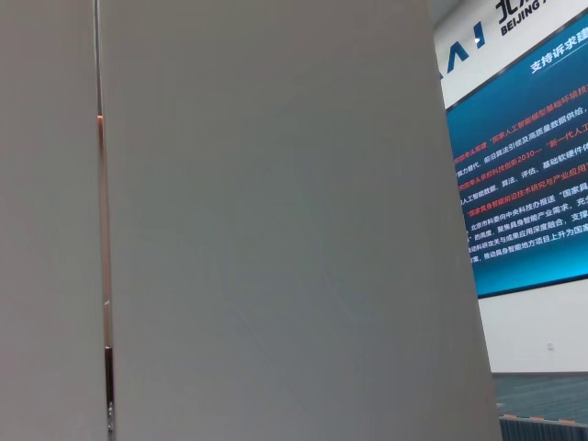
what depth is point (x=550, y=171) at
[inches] The camera is 219.4 in from point (x=550, y=171).
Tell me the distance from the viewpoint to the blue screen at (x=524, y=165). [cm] It's 588.2 cm away.
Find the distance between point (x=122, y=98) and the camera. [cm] It's about 48.1 cm away.
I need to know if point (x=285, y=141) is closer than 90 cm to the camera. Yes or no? yes
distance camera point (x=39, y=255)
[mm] The depth is 423 mm.
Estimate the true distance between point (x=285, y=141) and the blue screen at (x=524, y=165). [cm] Somewhere around 585.7 cm.
